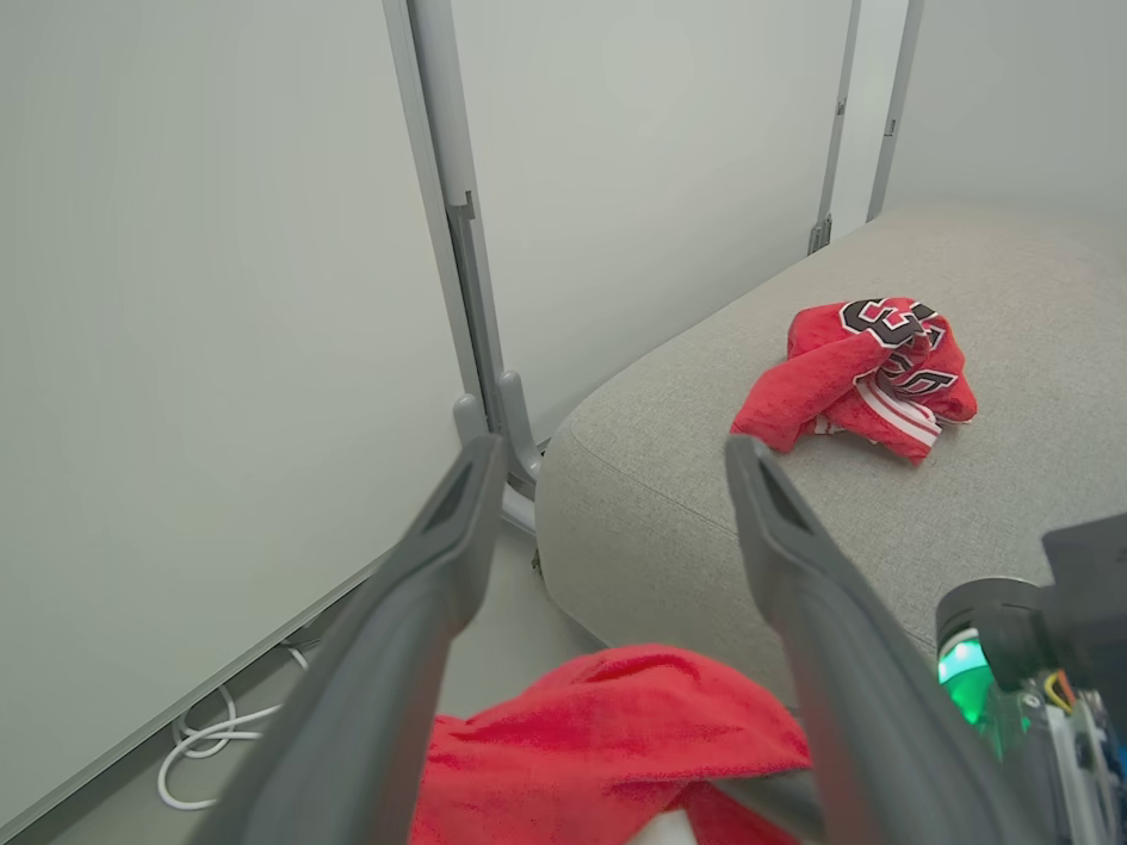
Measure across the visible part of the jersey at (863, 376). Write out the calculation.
True span ≈ 15.9 cm
Edges: (770, 368), (967, 386)
Span in the image = √((967 − 770)² + (386 − 368)²) = 198 px
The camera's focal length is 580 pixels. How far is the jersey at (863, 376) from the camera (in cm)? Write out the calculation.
Distance = focal length × true span ÷ span in the image = 580 × 15.9 ÷ 198 = 46.6 cm
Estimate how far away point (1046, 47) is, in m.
1.053
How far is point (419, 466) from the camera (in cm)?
77.3
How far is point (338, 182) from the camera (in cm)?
56.9
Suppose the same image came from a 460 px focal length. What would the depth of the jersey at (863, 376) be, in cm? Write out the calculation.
Distance = focal length × true span ÷ span in the image = 460 × 15.9 ÷ 198 = 36.9 cm
